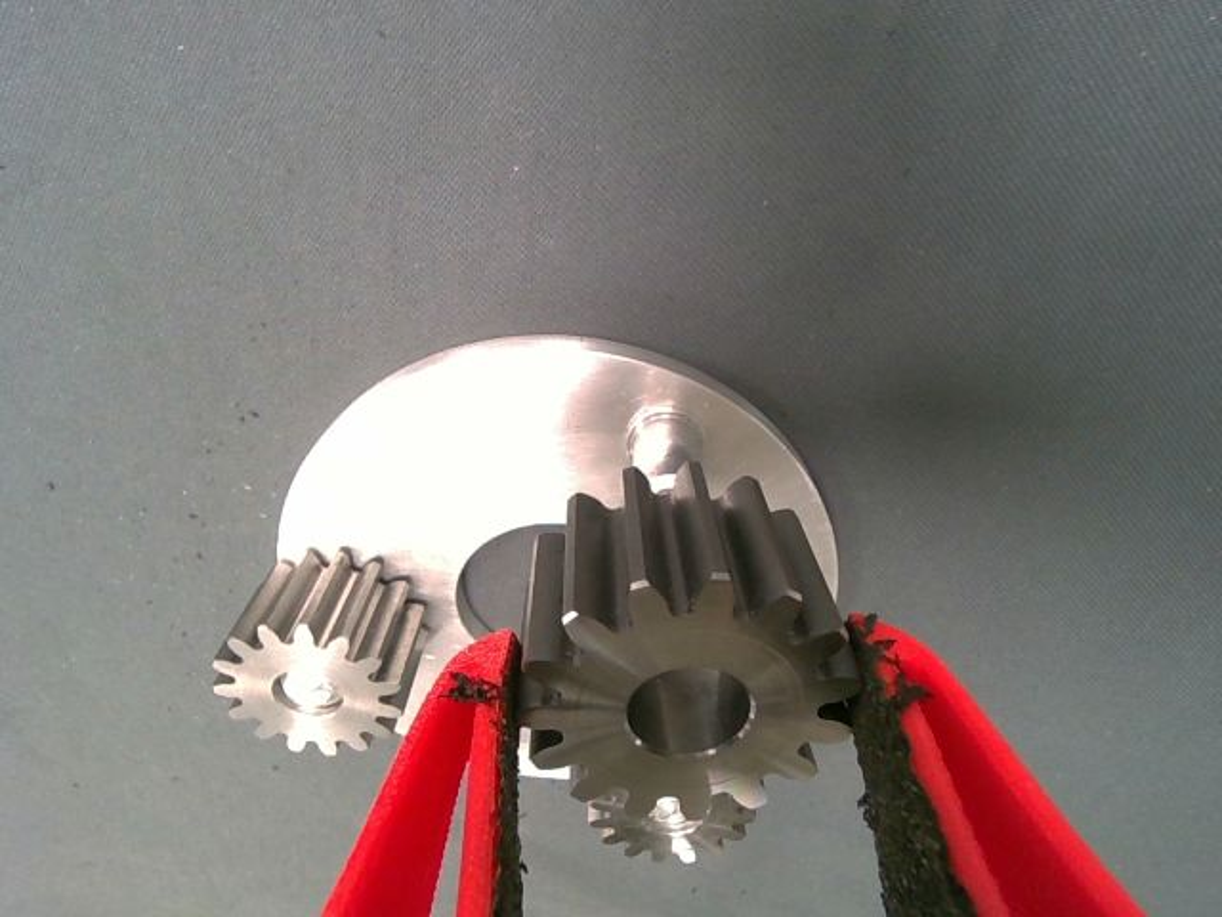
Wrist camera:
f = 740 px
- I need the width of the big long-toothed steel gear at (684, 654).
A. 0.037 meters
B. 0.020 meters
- A. 0.037 meters
